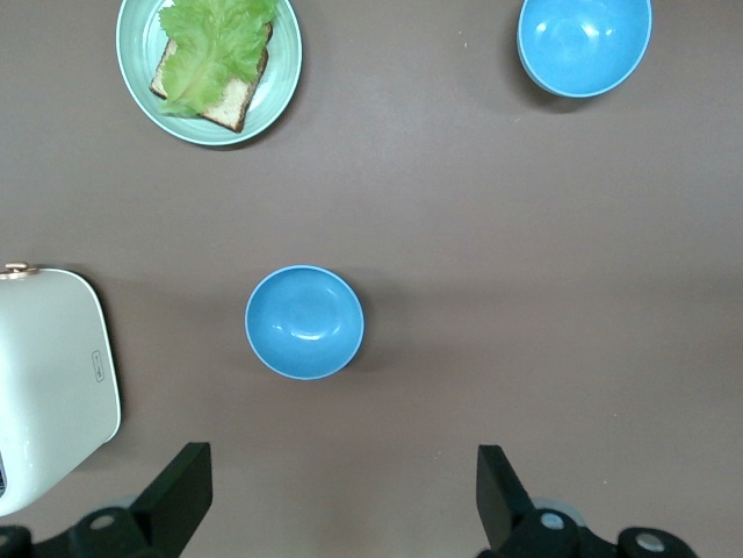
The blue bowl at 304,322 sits 561 mm from the camera.
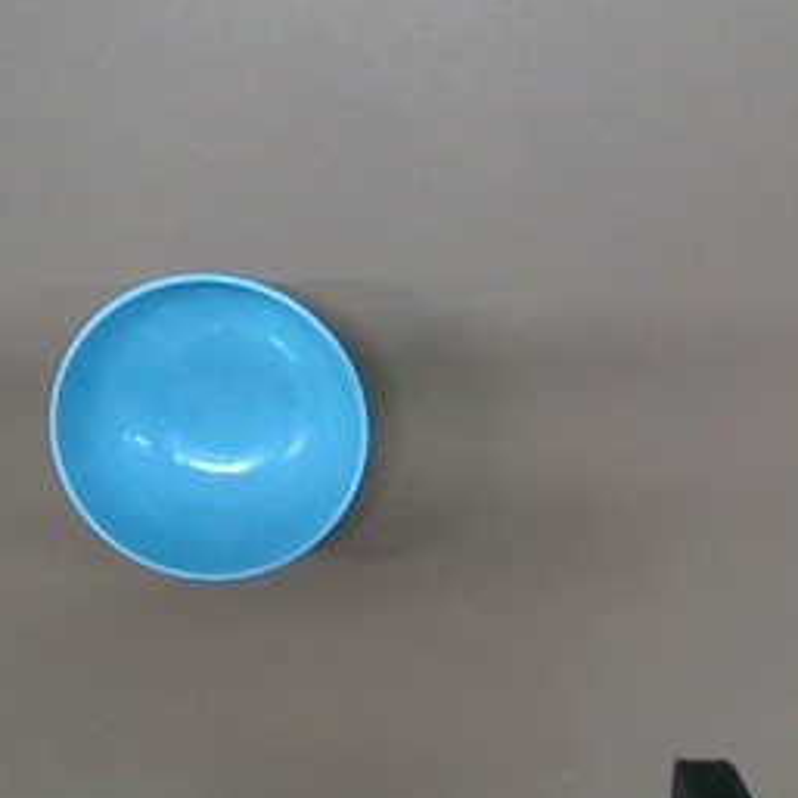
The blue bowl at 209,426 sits 560 mm from the camera.
